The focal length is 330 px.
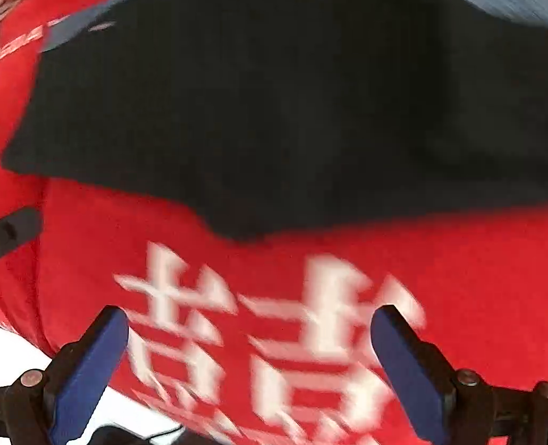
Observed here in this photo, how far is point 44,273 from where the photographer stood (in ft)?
0.902

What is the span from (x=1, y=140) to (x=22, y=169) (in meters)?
0.107

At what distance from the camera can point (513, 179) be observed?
12.7cm

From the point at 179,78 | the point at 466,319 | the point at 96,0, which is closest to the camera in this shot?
the point at 466,319

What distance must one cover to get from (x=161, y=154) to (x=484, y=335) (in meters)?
0.221

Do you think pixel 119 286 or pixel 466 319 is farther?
pixel 119 286

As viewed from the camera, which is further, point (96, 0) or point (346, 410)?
point (96, 0)

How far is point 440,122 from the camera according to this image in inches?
5.40

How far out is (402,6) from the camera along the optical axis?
143 millimetres

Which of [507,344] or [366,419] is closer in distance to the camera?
[507,344]

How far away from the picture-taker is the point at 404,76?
14.7 centimetres

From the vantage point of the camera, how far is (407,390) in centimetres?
8.2

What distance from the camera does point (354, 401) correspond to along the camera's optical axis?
17.6 cm

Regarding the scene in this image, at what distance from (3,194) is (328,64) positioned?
373 millimetres

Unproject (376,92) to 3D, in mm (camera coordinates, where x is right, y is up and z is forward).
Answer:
(54, 67, 155)

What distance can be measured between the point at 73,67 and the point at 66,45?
4.9 cm

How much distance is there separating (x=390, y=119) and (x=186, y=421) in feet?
0.892

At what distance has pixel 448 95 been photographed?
133 mm

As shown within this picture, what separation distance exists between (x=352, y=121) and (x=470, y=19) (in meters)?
0.088

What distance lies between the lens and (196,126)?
184mm

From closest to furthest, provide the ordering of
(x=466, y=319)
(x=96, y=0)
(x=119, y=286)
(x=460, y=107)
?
(x=460, y=107)
(x=466, y=319)
(x=119, y=286)
(x=96, y=0)

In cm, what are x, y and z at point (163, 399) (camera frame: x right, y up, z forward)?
(-8.8, -14.7, 23.2)

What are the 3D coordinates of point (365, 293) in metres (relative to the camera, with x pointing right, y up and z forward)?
(0.050, -0.038, 0.170)
